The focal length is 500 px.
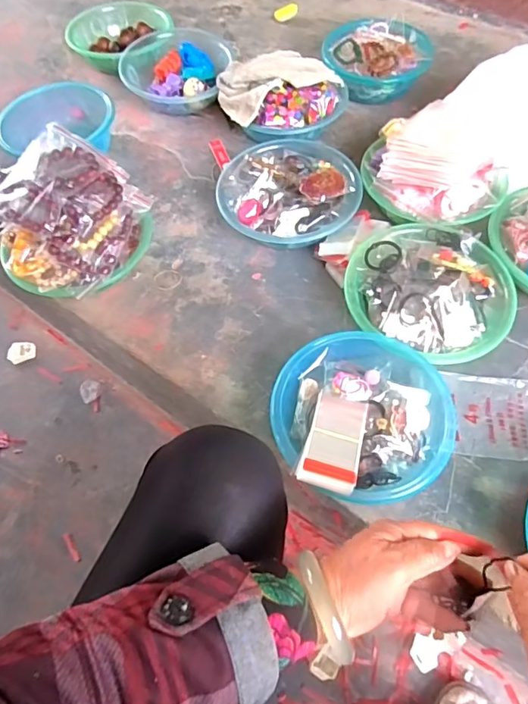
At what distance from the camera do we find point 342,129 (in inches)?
39.49

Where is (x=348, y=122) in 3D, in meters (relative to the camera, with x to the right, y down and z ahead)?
(0.172, -0.467, 1.002)

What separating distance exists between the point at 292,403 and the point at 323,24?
1.050 m

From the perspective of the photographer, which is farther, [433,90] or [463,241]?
[433,90]

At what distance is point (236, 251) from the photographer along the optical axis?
2.802 feet

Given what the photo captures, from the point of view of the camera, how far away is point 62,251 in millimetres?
718

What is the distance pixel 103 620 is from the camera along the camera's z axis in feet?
1.019

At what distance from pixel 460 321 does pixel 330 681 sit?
535 millimetres

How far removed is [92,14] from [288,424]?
1.082 metres

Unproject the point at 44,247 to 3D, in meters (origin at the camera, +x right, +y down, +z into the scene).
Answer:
(-0.324, -0.154, 0.728)

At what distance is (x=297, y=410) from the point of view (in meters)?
0.659

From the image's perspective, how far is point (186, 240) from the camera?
34.23 inches

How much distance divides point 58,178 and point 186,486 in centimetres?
50.2

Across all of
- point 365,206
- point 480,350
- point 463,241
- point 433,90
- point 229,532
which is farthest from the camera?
point 433,90

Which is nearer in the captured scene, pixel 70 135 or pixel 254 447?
pixel 254 447

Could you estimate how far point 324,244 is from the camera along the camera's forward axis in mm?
798

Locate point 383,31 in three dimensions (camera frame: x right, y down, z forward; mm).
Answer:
(261, -699, 1072)

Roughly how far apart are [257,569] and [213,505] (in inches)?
2.34

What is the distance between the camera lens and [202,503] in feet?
1.285

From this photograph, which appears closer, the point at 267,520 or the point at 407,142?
the point at 267,520

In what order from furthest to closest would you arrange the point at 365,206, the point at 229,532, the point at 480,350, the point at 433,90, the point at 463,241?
1. the point at 433,90
2. the point at 365,206
3. the point at 463,241
4. the point at 480,350
5. the point at 229,532

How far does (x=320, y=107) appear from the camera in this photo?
2.993 ft

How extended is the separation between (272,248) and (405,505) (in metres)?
0.464
